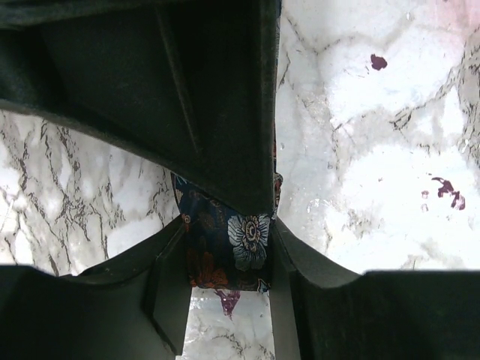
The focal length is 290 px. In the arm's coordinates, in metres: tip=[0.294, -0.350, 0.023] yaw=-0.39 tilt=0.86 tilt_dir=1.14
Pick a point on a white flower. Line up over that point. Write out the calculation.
White flower: at (247, 230)
Spot straight below the gripper: (229, 220)
Error right in the picture: about 0.008 m
Error up in the picture: about -0.001 m
Picture right, in the arm's axes = (cos(yaw), sin(yaw)) = (cos(-0.39), sin(-0.39)) = (0.925, -0.380)
Picture up, in the arm's axes = (-sin(yaw), cos(yaw)) = (0.380, 0.925)
Move = error right * picture right + error up * picture up = 0.008 * (0.925, -0.380) + (-0.001) * (0.380, 0.925) = (0.007, -0.004) m
Target = tip + move = (0.294, -0.350) + (0.007, -0.004) = (0.301, -0.354) m
Length of the move = sqrt(0.007^2 + (-0.004)^2) = 0.008 m
Lined up before moving (within 0.02 m)? 0.008 < 0.02, so yes
